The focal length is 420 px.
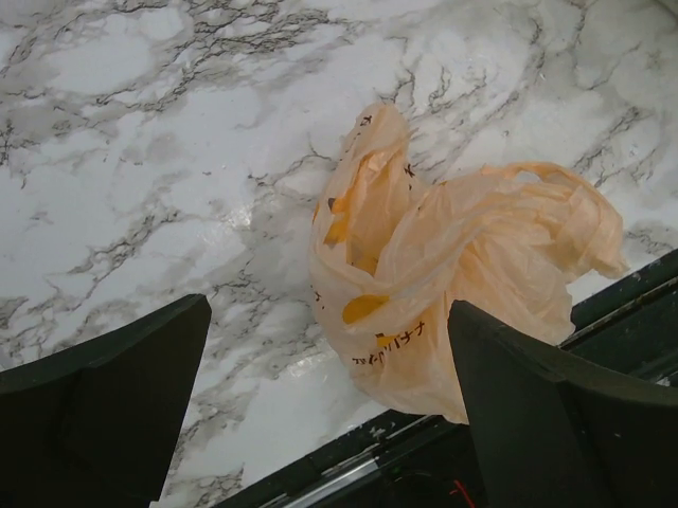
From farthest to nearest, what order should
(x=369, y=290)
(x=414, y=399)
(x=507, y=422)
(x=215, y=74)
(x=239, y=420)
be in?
1. (x=239, y=420)
2. (x=215, y=74)
3. (x=414, y=399)
4. (x=369, y=290)
5. (x=507, y=422)

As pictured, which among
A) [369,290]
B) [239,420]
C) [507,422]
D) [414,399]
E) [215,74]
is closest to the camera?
[507,422]

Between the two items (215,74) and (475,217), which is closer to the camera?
(475,217)

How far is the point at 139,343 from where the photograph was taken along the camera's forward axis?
0.326 ft

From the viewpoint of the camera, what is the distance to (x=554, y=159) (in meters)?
0.32

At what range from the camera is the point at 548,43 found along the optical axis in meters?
0.31

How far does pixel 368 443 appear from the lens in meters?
0.35

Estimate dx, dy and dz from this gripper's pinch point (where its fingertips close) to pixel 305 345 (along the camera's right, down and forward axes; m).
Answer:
(-0.023, 0.051, 0.187)

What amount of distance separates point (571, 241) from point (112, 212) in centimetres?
32.7

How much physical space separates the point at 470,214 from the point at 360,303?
0.251 ft

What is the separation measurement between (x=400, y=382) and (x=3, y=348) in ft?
1.06

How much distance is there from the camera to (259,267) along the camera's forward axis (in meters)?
0.33

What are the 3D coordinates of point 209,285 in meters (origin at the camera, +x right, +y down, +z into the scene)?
(-0.106, 0.021, 0.330)

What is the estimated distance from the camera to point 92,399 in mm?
82

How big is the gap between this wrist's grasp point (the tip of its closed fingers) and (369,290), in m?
0.07

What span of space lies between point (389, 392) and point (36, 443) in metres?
0.20

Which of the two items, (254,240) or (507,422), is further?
(254,240)

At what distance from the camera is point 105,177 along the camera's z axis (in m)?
0.32

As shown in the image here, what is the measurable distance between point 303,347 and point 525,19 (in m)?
0.31

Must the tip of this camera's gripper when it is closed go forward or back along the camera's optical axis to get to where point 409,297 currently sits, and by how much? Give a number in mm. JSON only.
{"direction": "forward", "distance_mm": 69}

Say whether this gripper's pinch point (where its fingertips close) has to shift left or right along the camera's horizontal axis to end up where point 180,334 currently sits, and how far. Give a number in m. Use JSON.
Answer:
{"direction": "left", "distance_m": 0.042}

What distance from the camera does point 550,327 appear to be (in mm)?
253

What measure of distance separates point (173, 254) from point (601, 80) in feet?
1.18

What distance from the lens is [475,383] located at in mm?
119

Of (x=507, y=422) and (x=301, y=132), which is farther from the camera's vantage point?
(x=301, y=132)

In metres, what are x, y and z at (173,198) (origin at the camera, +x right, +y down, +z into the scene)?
(-0.132, -0.047, 0.322)

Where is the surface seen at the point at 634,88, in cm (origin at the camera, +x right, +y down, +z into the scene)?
(22.7, -13.3, 31.9)
